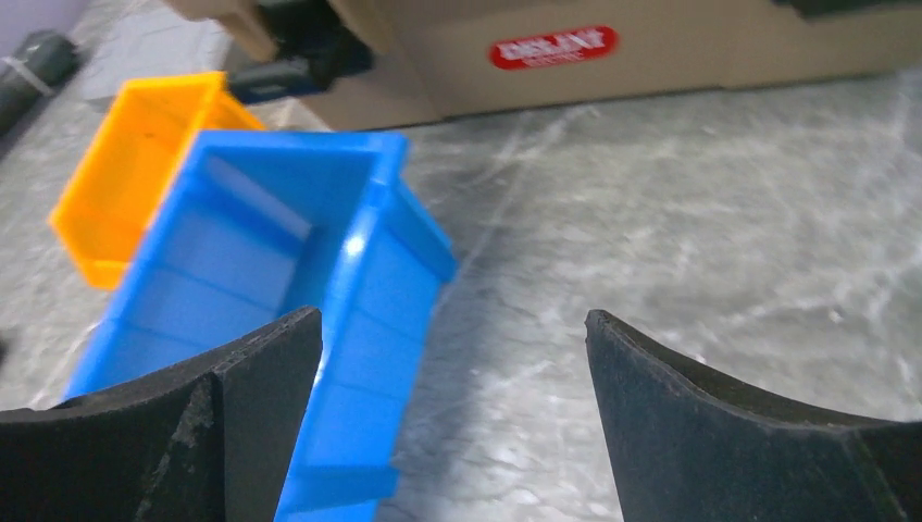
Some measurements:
the depth move for the red oval label to reach the yellow bin seen at column 164, row 108, relative to the camera, is farther
Carrying the red oval label to the blue bin seen at column 293, row 228 means a horizontal move to the left in the frame.
The red oval label is placed, relative to the yellow bin seen at column 164, row 108, to the right in this shot.
Along the image's vertical axis, the blue bin seen at column 293, row 228 is displaced from the yellow bin seen at column 164, row 108 in this direction: down.
Vertical direction in the photo, the blue bin seen at column 293, row 228 to the red oval label: up.
